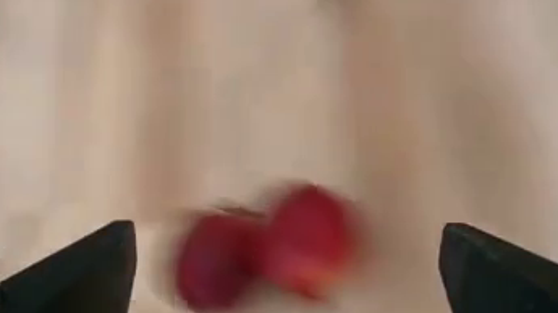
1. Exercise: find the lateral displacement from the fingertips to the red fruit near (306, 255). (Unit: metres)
0.015 to the right
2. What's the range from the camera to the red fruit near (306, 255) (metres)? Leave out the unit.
0.214
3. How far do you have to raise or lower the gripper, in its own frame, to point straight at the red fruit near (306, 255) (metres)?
0.058 down
